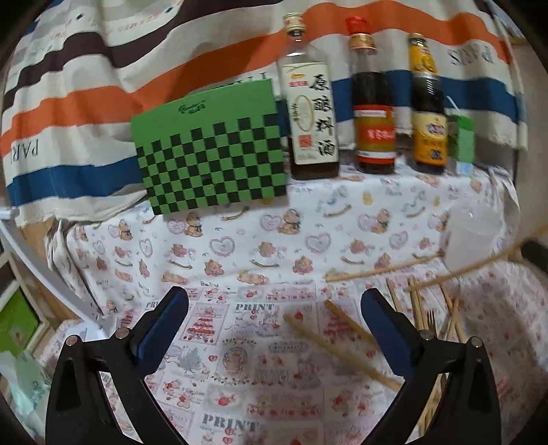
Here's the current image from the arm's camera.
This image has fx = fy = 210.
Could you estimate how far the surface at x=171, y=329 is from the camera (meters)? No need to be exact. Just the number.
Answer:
0.08
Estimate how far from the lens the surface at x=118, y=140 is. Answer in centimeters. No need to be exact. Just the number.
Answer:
25
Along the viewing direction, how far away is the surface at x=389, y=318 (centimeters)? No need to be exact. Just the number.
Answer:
8
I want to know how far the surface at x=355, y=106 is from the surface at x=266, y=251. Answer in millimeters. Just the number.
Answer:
247
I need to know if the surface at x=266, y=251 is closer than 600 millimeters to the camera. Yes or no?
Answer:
yes
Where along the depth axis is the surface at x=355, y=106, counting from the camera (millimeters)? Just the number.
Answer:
249
